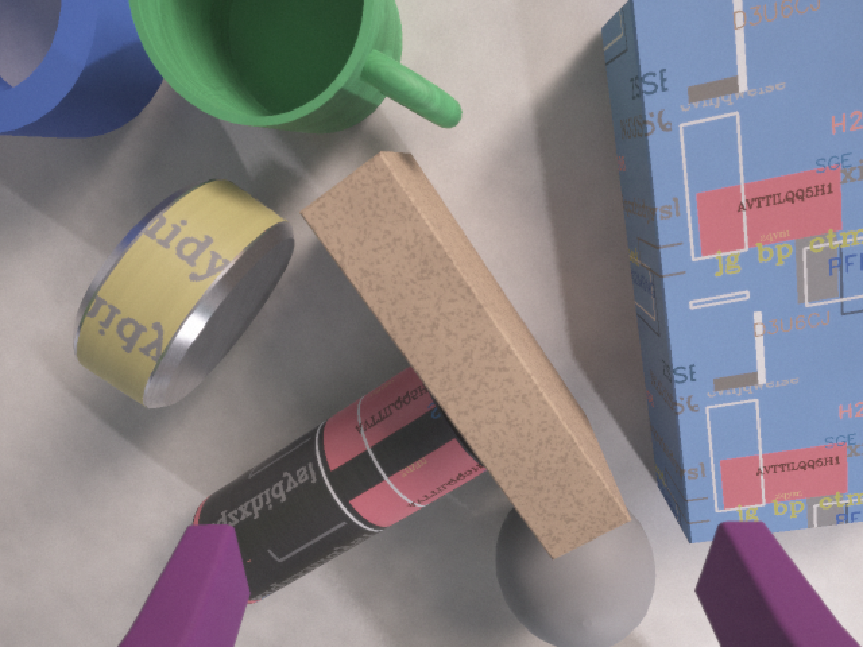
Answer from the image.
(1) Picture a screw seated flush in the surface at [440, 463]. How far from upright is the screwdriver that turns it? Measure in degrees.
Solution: 10°
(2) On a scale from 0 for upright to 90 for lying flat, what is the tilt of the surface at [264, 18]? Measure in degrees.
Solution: 90°
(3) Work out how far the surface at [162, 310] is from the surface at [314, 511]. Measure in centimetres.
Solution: 10 cm
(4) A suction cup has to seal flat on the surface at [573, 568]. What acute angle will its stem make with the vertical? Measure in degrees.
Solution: 36°
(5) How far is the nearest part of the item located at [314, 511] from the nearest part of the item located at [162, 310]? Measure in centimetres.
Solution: 4 cm
